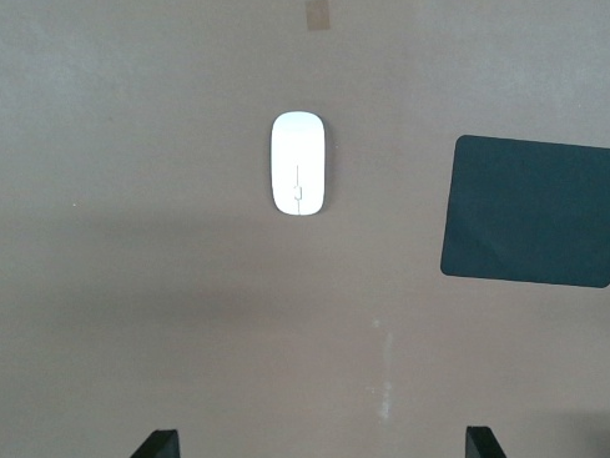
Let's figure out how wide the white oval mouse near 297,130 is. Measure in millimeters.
~58 millimeters.
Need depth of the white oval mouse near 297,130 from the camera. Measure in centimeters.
~52.3 centimeters.
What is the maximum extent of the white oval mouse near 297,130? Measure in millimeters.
~113 millimeters.
